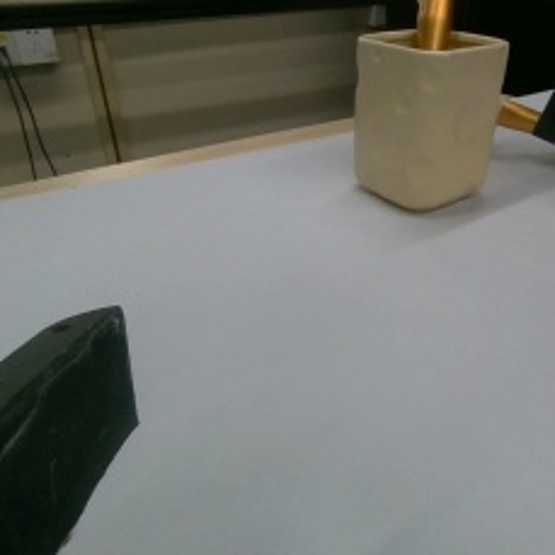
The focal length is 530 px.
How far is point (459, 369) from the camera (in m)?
0.244
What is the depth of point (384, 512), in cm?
18.4
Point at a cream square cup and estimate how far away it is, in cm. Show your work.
Pixel: (430, 100)
Edges: (426, 210), (432, 52)
Apparent size = √((432 − 426)² + (210 − 52)²) = 158 px
True size ≈ 10.2 cm
Depth = focal length × true size ÷ apparent size = 530 × 10.2 ÷ 158 = 34.2 cm
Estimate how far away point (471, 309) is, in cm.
28.3
